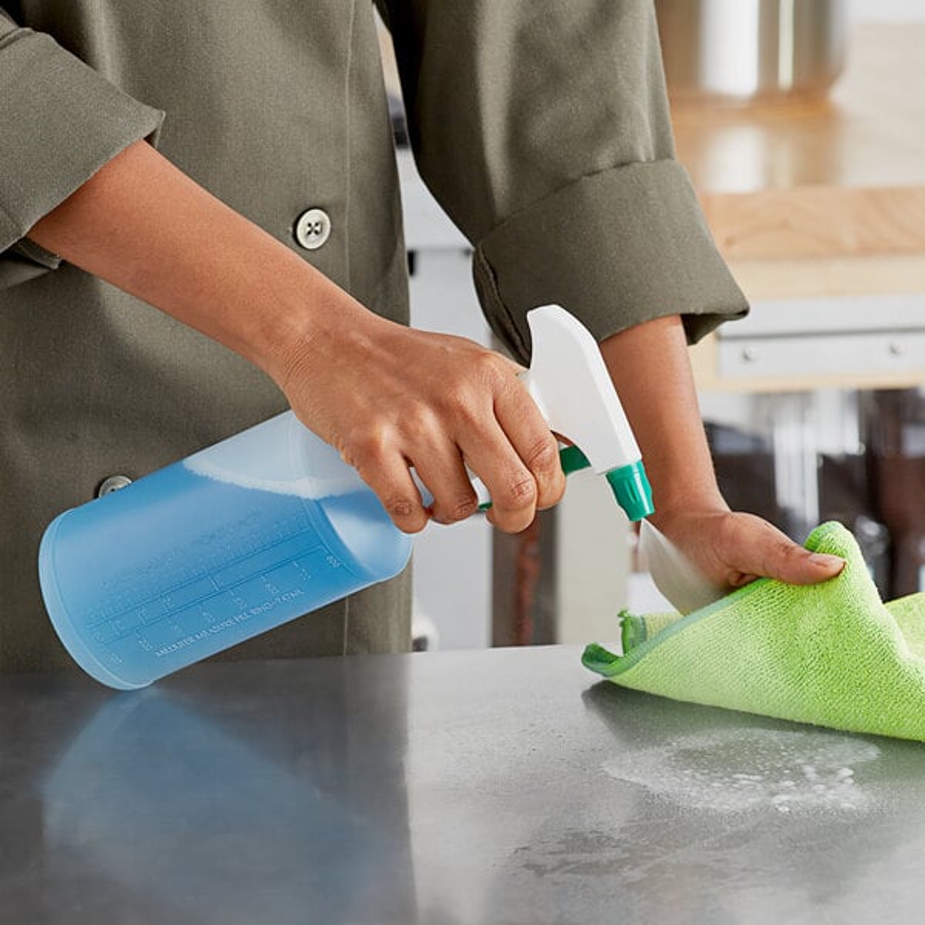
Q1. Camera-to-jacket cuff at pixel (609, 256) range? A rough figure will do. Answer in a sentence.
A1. Seen from the camera, the jacket cuff at pixel (609, 256) lies at a depth of 1.34m.

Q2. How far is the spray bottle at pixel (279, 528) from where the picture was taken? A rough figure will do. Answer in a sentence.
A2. From where the picture was taken, the spray bottle at pixel (279, 528) is about 1.12m away.

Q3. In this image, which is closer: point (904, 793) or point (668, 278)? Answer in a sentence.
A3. Of point (904, 793) and point (668, 278), the lower depth value goes to point (904, 793).

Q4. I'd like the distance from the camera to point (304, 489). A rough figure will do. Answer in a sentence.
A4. Relative to the camera, point (304, 489) sits at a depth of 1.12m.

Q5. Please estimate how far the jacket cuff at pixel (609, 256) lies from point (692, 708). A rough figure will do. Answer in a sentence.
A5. The jacket cuff at pixel (609, 256) and point (692, 708) are 0.27m apart.

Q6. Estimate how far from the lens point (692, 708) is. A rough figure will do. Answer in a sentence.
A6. The estimated depth of point (692, 708) from the camera is 1.18m.

